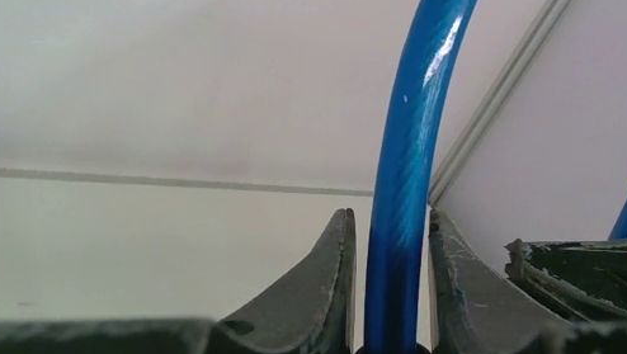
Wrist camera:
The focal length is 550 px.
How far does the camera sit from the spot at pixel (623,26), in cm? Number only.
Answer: 77.2
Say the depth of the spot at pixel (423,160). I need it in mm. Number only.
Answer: 115
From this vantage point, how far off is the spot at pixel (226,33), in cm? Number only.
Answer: 67.0
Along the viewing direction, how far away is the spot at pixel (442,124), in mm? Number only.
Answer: 958
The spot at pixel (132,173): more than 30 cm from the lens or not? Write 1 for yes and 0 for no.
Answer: 1
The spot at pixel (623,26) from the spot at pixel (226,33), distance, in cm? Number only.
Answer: 59.3
